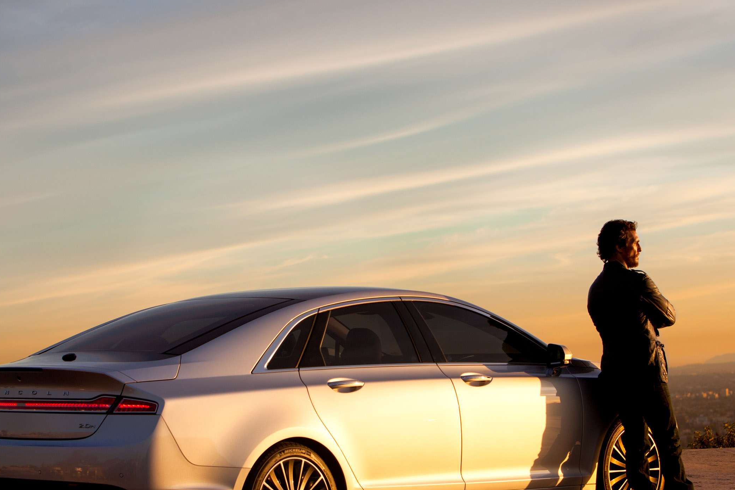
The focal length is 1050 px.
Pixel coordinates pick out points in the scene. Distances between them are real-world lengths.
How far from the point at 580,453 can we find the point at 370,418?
201 cm

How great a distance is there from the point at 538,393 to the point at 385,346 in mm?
1287

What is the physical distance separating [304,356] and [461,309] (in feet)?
5.03

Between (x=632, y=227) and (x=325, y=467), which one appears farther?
(x=632, y=227)

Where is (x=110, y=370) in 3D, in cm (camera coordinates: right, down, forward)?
(-136, 67, 550)

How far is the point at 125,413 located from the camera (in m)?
5.37

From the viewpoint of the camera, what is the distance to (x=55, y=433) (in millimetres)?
5464

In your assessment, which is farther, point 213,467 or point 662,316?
point 662,316

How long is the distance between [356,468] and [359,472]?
44 millimetres

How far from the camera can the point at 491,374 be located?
713cm

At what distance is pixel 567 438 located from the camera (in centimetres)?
746

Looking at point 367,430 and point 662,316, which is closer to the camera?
point 367,430

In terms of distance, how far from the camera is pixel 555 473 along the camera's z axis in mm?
7356

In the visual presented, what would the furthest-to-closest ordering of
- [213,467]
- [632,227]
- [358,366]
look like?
[632,227], [358,366], [213,467]

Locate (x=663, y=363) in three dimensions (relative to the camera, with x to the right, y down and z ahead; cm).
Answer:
(211, 85, 760)

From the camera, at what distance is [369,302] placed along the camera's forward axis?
678cm

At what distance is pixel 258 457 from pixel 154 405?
67 cm

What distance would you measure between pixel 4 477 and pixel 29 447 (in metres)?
0.25

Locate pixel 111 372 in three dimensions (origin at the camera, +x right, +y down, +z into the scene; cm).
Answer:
(-135, 67, 547)

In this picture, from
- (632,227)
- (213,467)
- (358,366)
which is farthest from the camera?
(632,227)

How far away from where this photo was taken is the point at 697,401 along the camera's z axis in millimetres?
27787

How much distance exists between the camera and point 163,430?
533 centimetres

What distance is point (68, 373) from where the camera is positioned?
18.1ft
